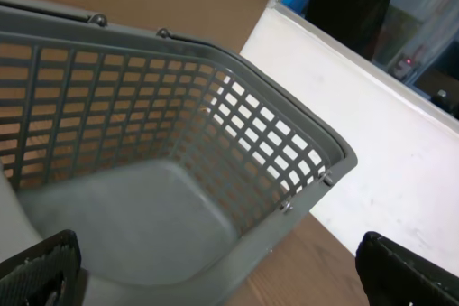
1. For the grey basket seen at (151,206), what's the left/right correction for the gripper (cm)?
Around 10.7 cm to the left.
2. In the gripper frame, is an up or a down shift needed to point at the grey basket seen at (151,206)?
Move down.
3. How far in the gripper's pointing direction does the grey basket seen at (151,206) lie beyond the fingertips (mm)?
Around 319 mm forward.
